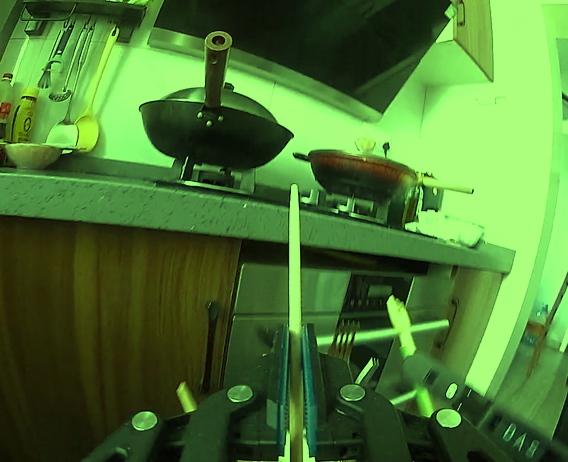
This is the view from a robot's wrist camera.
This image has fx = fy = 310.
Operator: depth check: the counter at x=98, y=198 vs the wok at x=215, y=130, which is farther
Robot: The wok.
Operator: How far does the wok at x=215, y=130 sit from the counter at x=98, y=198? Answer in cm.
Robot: 30.0 centimeters.
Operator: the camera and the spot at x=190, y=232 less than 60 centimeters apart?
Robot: Yep.
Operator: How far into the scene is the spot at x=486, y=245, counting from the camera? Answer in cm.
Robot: 98.6 centimeters.
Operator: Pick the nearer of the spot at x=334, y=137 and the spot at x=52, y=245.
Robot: The spot at x=52, y=245.
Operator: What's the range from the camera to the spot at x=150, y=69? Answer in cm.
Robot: 76.3 centimeters.
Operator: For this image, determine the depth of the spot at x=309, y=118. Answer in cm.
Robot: 105.7 centimeters.
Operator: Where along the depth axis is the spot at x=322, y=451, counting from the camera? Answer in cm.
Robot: 6.1 centimeters.
